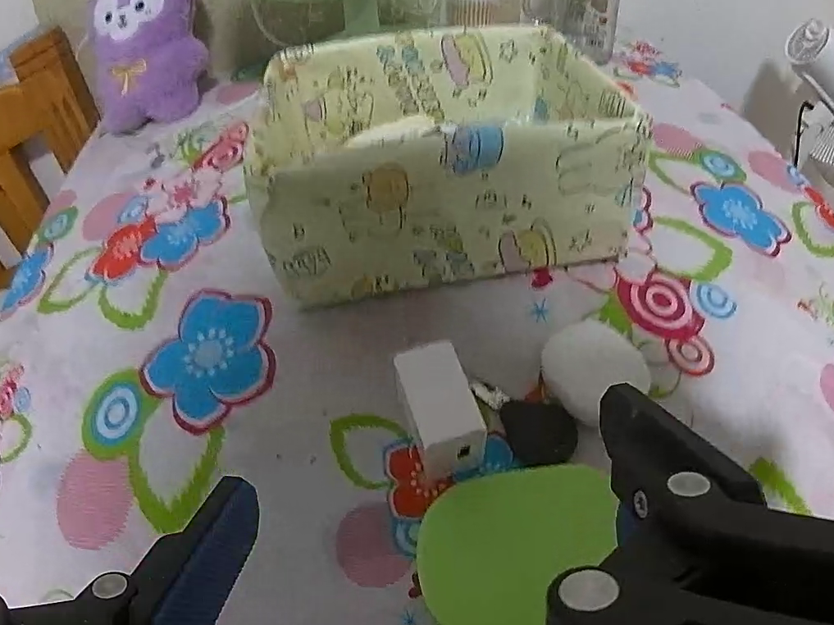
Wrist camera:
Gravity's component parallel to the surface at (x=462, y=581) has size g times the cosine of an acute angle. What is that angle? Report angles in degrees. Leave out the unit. 89
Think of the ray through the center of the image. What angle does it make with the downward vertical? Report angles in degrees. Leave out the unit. 40
